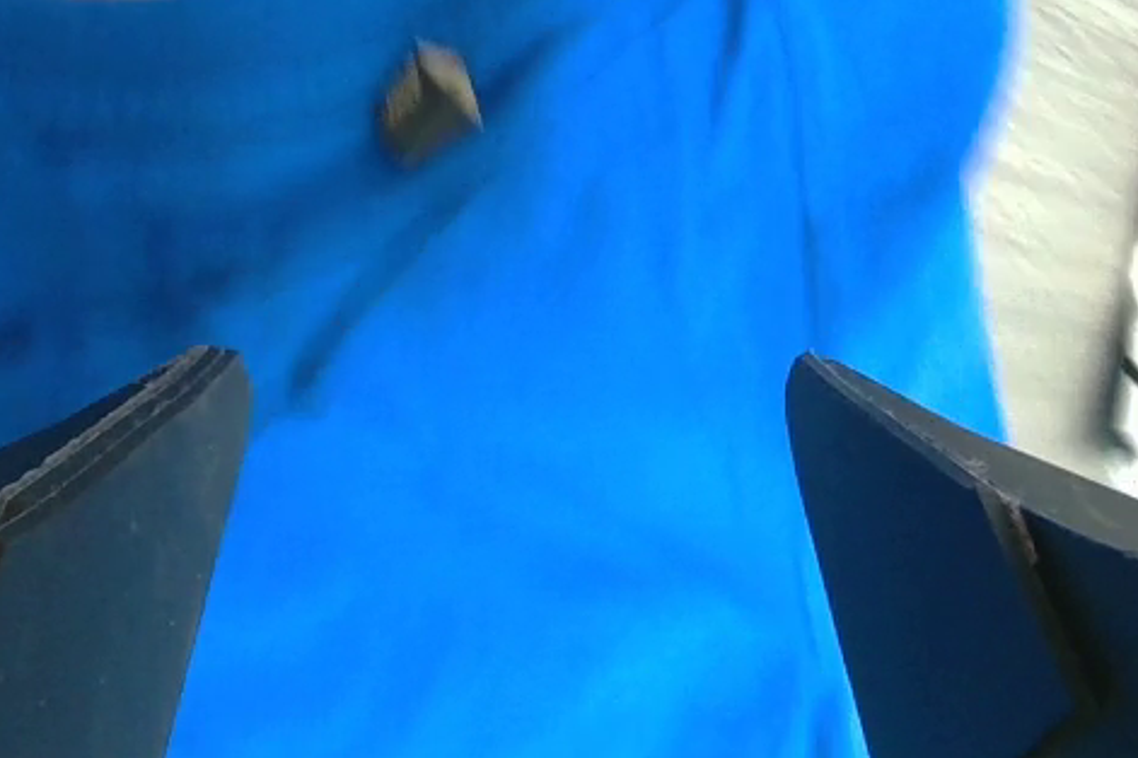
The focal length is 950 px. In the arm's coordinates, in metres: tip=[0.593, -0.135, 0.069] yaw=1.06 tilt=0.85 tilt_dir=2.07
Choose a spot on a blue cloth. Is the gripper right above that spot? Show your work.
Blue cloth: at (520, 597)
Going straight down, the gripper lands at: (417, 319)
Gap right in the image ≈ 0.022 m
Gap up in the image ≈ -0.064 m
Image right, in the arm's axes = (cos(yaw), sin(yaw)) = (cos(1.06), sin(1.06)) = (0.489, 0.872)
Image up, in the arm's axes = (-sin(yaw), cos(yaw)) = (-0.872, 0.489)
Move = gap right × image right + gap up × image up = 0.022 × (0.489, 0.872) + (-0.064) × (-0.872, 0.489) = (0.067, -0.012) m
Target = tip + move = (0.593, -0.135) + (0.067, -0.012) = (0.660, -0.147) m
Length of the move = √(0.067² + (-0.012)²) = 0.068 m
Lined up (within 0.02 m)? 0.068 ≥ 0.02, so no
